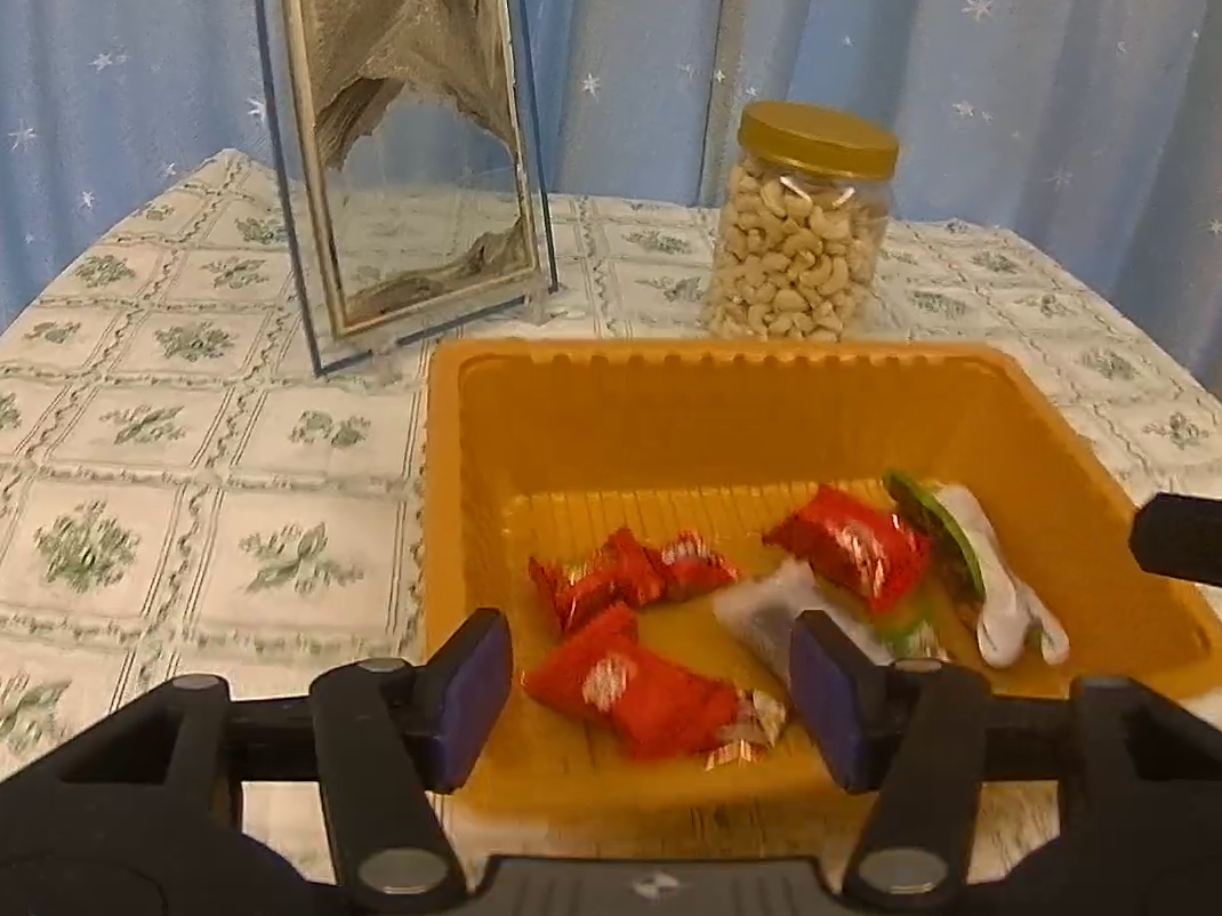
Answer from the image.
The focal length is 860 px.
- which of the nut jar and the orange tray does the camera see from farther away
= nut jar
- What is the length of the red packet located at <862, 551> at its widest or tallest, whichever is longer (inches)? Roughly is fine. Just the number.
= 2
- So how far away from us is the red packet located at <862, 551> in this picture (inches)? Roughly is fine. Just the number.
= 13
